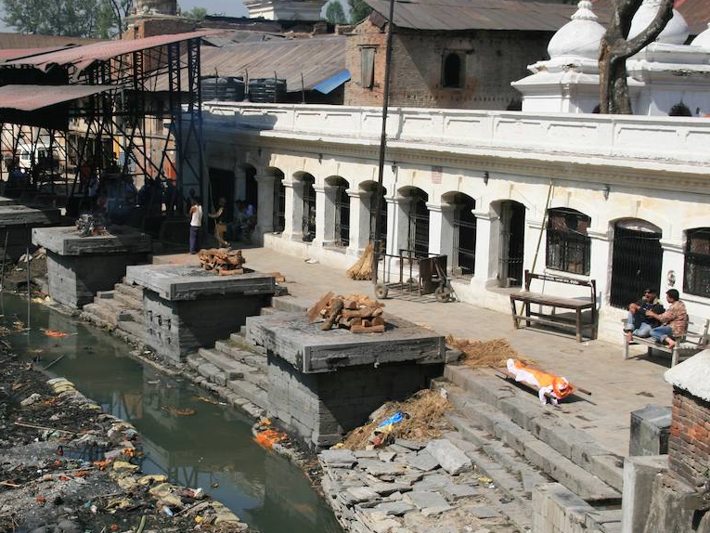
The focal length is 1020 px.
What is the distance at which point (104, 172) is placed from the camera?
95.8 ft

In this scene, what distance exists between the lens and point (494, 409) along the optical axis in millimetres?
13170

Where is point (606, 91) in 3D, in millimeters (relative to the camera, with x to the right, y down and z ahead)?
(4924, -3425, 19991)

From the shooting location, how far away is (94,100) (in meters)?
29.6

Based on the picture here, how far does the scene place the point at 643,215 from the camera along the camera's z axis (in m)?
15.8

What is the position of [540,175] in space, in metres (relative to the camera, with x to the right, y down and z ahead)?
(3.23, -1.57, 17.77)

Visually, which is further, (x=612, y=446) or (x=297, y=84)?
(x=297, y=84)

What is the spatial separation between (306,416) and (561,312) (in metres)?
5.44

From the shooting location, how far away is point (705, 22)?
31.9 metres

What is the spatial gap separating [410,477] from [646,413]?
322 cm

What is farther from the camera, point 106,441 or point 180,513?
point 106,441

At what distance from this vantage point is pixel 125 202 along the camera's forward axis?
27.7m

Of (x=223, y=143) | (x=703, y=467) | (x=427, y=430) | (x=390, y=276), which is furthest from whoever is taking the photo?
(x=223, y=143)

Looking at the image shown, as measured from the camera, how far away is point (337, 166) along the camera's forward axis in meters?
23.9

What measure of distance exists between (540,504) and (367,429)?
4618 mm

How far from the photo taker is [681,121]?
1515 cm

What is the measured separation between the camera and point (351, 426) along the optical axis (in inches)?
564

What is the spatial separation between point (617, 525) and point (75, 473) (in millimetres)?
7574

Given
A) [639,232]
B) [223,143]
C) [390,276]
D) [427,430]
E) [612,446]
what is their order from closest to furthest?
[612,446]
[427,430]
[639,232]
[390,276]
[223,143]

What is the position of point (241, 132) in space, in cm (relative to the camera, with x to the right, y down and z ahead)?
(-304, -361, 2760)

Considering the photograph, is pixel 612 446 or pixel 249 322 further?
pixel 249 322

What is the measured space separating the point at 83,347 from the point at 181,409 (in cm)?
477

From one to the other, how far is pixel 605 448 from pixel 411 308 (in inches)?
311
